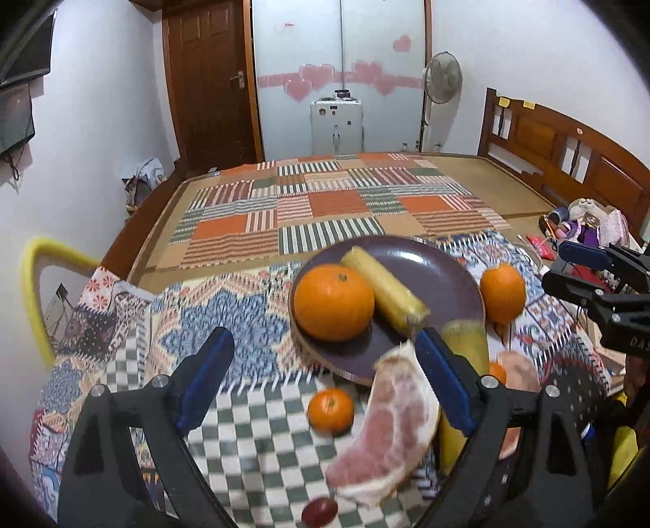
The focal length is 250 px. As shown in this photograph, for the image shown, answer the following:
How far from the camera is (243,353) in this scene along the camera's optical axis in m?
0.212

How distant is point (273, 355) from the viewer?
21.1cm

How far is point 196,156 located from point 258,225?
2.162m

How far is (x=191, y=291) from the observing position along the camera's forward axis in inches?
10.94

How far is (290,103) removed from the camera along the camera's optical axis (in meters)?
1.667

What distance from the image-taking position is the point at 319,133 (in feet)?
5.083

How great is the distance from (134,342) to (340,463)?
0.257m

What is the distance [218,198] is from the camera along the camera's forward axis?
0.884 m

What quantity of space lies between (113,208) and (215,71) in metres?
1.624

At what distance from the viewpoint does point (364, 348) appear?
7.91 inches

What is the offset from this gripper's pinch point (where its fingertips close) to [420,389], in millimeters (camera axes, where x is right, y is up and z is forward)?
(61, -47, 6)

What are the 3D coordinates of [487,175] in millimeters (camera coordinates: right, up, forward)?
(878, 469, 1086)

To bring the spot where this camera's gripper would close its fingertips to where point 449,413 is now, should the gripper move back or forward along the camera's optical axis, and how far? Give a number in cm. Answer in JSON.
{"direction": "back", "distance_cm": 6.2}

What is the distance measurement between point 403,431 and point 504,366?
4.24 inches

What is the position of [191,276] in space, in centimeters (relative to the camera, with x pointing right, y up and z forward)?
(-33.3, -3.7, 55.9)

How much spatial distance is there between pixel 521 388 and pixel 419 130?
2.314m

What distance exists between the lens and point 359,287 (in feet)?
0.629

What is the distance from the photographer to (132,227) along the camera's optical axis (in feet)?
1.985

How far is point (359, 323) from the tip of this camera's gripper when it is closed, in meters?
0.062

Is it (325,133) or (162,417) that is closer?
(162,417)

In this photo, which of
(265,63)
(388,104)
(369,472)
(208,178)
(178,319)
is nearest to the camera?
(369,472)

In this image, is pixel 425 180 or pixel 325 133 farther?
pixel 325 133

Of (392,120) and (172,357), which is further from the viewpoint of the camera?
(392,120)

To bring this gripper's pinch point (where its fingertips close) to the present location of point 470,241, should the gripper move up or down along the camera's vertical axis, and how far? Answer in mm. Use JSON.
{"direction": "up", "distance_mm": 66}

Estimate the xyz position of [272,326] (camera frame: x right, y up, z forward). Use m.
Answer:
(-0.052, -0.064, 0.237)

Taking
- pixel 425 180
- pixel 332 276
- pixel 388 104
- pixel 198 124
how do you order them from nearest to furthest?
1. pixel 332 276
2. pixel 425 180
3. pixel 388 104
4. pixel 198 124

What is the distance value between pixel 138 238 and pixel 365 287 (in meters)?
0.779
